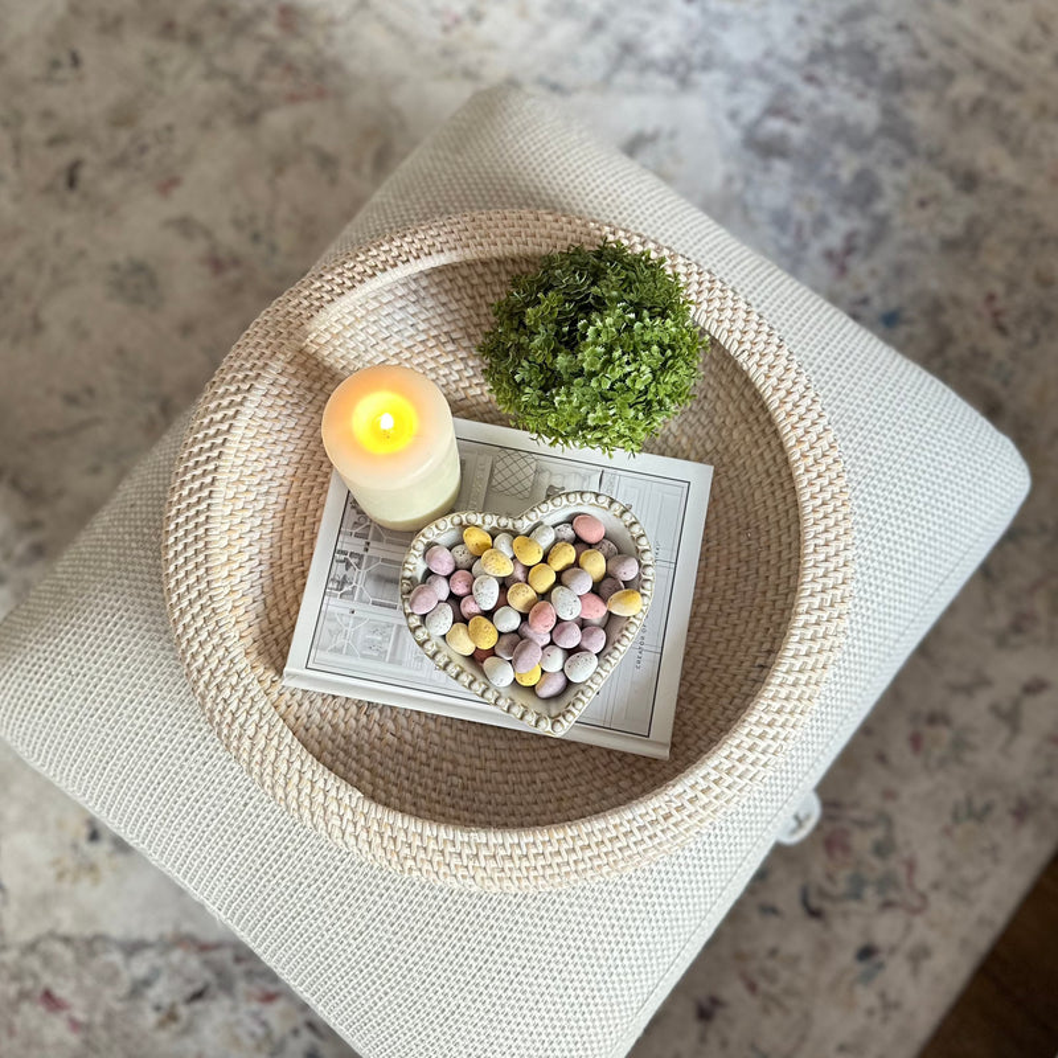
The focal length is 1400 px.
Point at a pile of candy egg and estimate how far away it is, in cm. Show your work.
Position in the image: (528, 602)
Endpoints: (411, 607), (639, 594)
Size in the image = √((639 - 411)² + (607 - 594)²) = 228 px
Actual size ≈ 14.5 cm
Distance = focal length · actual size / size in the image = 1400 · 14.5 / 228 = 89.0 cm
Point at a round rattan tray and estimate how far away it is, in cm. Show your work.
Position in the image: (454, 761)
Endpoints: (179, 470), (819, 681)
Size in the image = √((819 - 179)² + (681 - 470)²) = 674 px
Actual size ≈ 44.4 cm
Distance = focal length · actual size / size in the image = 1400 · 44.4 / 674 = 92.2 cm
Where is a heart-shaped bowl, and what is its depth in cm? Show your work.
Position in the image: (525, 524)
Endpoints: (462, 685), (623, 505)
Size in the image = √((623 - 462)² + (685 - 505)²) = 241 px
Actual size ≈ 15.3 cm
Distance = focal length · actual size / size in the image = 1400 · 15.3 / 241 = 88.9 cm
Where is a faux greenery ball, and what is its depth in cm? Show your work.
Position in the image: (593, 348)
Endpoints: (487, 374), (693, 324)
Size in the image = √((693 - 487)² + (374 - 324)²) = 212 px
Actual size ≈ 12.9 cm
Distance = focal length · actual size / size in the image = 1400 · 12.9 / 212 = 85.2 cm
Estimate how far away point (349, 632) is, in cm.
92.7
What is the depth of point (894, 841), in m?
1.221
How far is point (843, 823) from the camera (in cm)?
122.6
